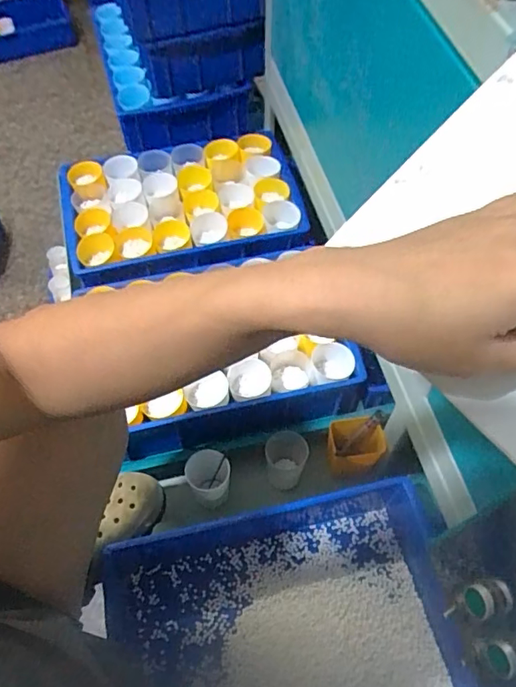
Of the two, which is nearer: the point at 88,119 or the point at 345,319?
the point at 345,319

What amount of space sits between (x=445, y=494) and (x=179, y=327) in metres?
0.450

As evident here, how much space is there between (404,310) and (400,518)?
1.798 feet

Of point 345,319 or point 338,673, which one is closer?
point 345,319

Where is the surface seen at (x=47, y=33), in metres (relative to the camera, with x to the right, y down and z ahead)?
(-0.880, -1.261, 2.382)

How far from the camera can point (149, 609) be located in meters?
0.628

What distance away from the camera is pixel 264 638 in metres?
0.609

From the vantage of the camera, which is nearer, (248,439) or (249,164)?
(248,439)

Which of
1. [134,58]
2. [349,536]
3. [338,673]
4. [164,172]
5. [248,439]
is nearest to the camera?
[338,673]

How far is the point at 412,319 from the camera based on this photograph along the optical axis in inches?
8.91

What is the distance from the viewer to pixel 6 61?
2379 mm

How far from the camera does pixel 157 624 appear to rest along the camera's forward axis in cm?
61.9

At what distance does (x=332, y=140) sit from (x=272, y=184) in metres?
0.117

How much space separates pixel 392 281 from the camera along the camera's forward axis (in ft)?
0.749

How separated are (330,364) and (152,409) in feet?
0.922

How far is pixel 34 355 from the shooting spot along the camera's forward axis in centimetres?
29.4

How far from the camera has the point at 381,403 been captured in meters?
0.785

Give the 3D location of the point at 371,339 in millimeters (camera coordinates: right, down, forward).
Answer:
(51, 0, 236)

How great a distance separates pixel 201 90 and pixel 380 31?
49.7 centimetres

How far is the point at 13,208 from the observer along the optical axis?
1.884 meters

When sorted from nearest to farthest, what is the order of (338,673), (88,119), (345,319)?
(345,319) → (338,673) → (88,119)

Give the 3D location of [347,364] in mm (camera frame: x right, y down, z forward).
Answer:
(137, 37, 790)

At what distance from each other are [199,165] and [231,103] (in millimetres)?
205
